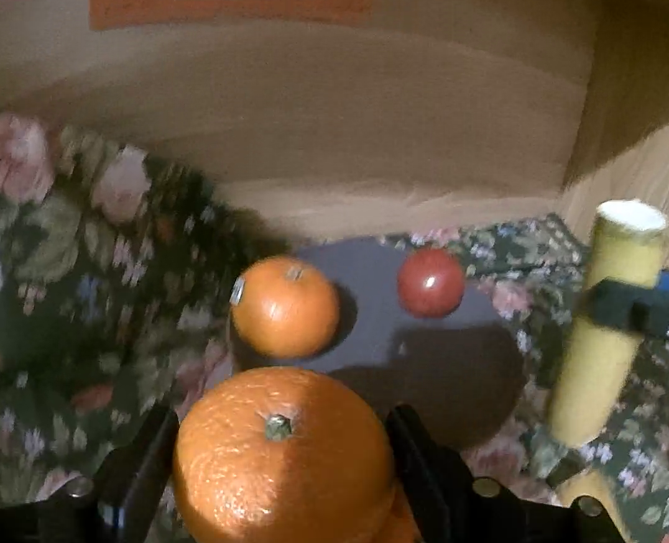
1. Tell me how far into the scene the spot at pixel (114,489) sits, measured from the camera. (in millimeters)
I'd say 62 mm.
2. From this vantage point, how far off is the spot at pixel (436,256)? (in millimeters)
Its depth is about 259 mm.
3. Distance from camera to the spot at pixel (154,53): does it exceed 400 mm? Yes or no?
No
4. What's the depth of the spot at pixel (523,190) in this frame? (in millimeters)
I'd estimate 427 mm.
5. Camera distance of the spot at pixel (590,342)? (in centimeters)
13.1 cm or so.
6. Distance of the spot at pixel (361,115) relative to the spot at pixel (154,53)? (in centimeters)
They're about 17.0 cm apart.
